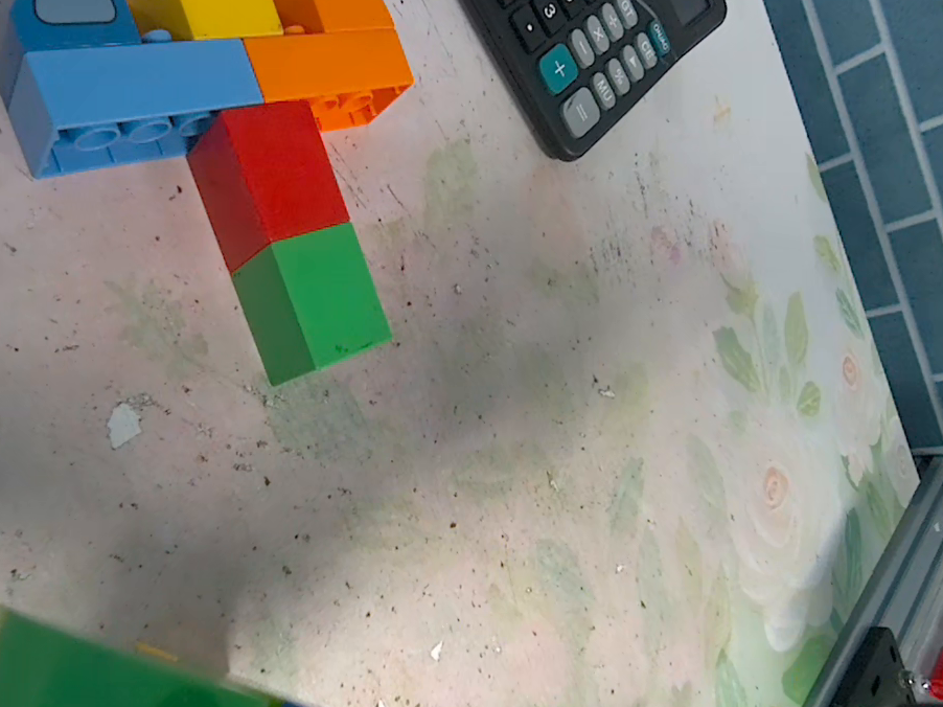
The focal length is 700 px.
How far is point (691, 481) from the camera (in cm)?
37.2
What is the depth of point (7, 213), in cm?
19.7
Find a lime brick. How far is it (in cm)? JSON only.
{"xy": [302, 284], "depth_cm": 21.4}
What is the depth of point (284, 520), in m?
0.233
